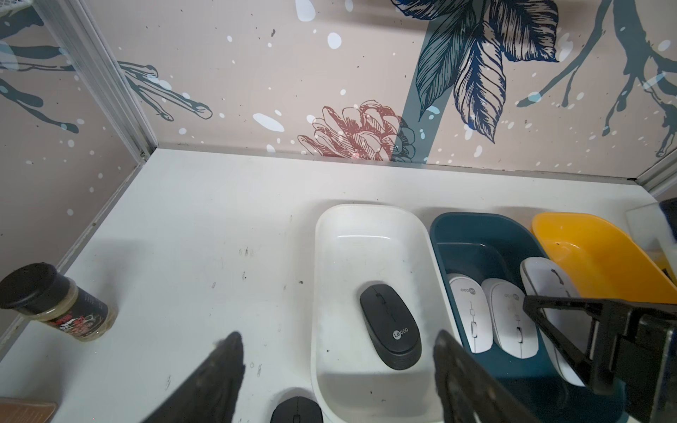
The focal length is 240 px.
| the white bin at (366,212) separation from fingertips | 28cm |
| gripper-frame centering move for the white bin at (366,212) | right 5cm; down 9cm |
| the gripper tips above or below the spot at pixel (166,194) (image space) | below |
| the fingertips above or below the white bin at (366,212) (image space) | below |
